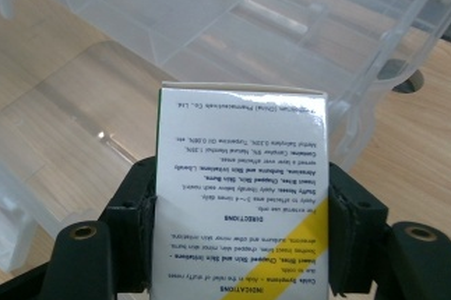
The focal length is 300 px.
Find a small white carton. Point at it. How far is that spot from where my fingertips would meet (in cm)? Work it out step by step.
Where the fingertips would meet: at (228, 176), depth ≈ 11.2 cm
Small white carton: at (240, 258), depth ≈ 8.0 cm
Ahead = object depth − fingertip depth = 8.0 − 11.2 = -3.2 cm
Right of the fingertips ≈ 0.1 cm
Down from the fingertips ≈ 2.0 cm
Distance = √(ahead² + right² + down²) = √((-3.2)² + 0.1² + 2.0²) = 3.8 cm
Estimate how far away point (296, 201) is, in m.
0.08
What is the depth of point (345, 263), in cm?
7.3
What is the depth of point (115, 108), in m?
0.32
